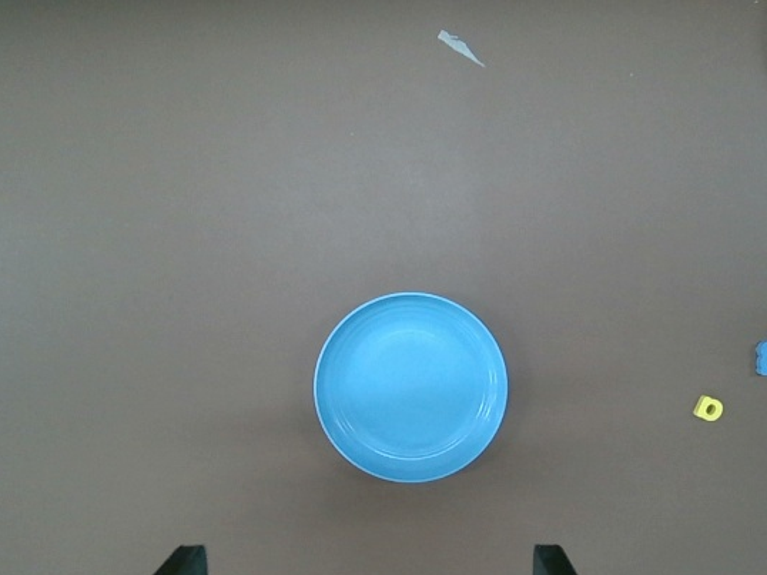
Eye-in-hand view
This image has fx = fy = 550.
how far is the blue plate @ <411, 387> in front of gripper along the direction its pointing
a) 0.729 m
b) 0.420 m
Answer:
b) 0.420 m
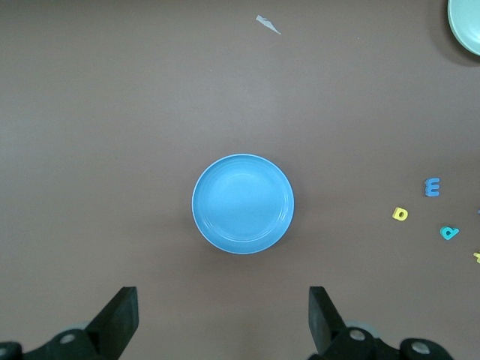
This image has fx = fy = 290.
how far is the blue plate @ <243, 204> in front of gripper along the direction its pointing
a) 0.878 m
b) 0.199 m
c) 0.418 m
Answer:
c) 0.418 m
